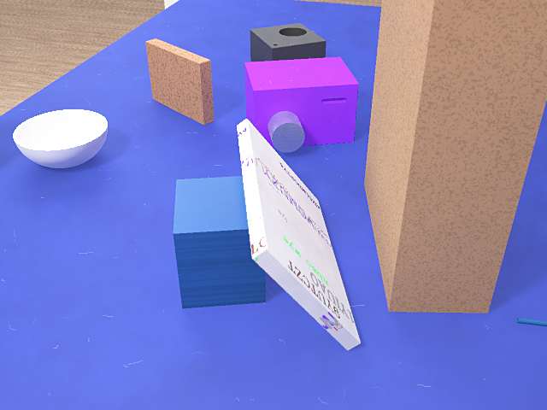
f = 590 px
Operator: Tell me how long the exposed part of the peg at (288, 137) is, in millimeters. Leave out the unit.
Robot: 26
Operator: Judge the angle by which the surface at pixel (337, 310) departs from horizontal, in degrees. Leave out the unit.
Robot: 54
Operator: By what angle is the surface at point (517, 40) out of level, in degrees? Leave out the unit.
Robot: 90
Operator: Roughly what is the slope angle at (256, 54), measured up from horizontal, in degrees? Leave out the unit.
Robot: 90
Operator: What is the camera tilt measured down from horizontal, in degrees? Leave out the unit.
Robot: 34
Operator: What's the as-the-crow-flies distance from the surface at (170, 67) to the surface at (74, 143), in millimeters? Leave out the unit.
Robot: 136
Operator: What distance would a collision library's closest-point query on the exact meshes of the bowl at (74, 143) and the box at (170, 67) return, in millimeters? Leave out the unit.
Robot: 99
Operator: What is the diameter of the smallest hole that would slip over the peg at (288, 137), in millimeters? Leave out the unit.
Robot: 33
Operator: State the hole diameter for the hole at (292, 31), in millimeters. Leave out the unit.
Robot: 36
